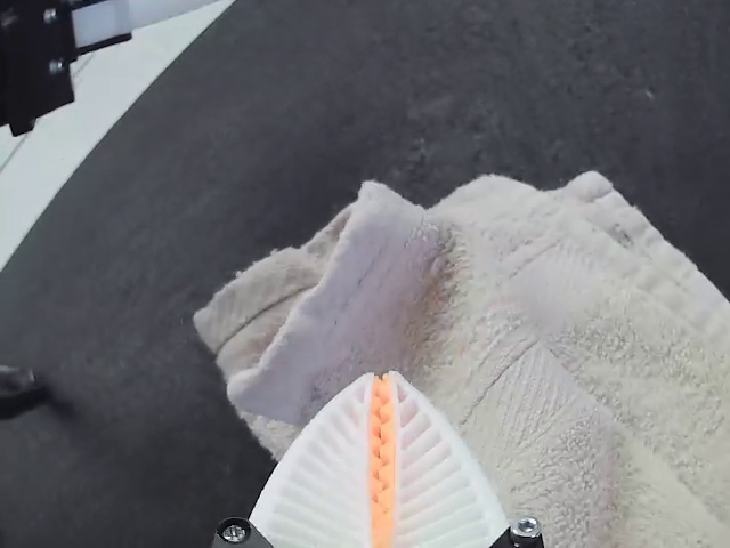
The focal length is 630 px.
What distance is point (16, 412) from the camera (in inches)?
11.44

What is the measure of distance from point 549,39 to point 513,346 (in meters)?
0.171

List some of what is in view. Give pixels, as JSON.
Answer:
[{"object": "pale towel", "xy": [513, 309]}]

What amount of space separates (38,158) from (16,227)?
0.294 ft

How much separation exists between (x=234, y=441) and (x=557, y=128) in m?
0.182

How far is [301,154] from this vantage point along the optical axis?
304mm

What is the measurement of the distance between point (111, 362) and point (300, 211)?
0.436 feet

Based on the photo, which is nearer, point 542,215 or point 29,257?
point 542,215

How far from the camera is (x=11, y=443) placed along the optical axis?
33.2 centimetres

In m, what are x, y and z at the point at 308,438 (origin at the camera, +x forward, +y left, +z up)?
(0.125, 0.013, -0.031)

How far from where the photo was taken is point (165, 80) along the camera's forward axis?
0.431m

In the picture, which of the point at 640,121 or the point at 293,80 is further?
the point at 293,80

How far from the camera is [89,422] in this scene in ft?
0.976

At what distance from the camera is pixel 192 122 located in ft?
1.232

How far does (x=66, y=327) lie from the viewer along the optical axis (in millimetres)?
348

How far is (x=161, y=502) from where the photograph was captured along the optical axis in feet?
0.814

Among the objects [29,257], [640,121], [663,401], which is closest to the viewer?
[663,401]

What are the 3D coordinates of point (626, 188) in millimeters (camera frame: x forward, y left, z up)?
(209, -92, 36)
